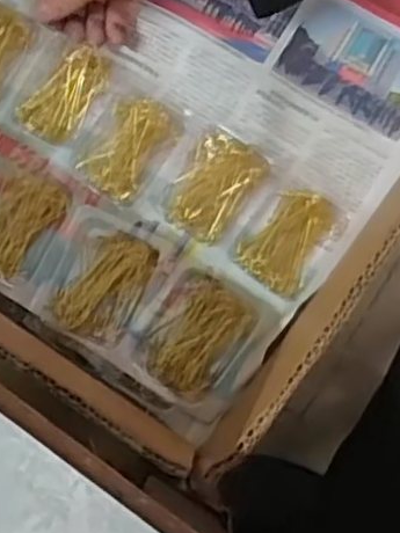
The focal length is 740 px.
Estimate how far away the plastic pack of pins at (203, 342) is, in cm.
49.7
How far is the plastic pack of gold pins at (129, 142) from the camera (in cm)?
52.1
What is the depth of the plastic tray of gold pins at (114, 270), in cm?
50.2
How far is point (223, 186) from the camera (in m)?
0.502
